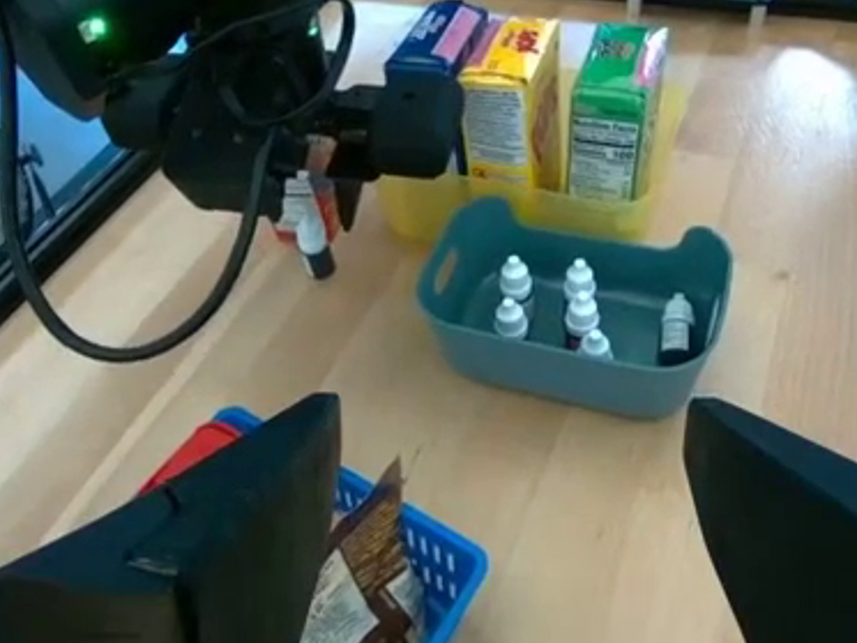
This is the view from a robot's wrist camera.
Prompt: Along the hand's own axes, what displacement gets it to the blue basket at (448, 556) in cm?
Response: Left by 0.8 centimeters, then down by 14.9 centimeters, then forward by 15.5 centimeters

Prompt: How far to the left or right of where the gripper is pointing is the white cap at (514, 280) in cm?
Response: Right by 2.9 centimeters

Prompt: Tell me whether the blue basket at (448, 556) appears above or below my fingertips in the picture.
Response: Below

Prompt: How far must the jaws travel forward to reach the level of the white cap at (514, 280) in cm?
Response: 30.1 centimeters

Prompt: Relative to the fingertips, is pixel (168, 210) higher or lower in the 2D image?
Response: Higher

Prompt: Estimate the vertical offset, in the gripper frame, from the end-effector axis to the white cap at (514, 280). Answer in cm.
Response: Down by 7.8 centimeters

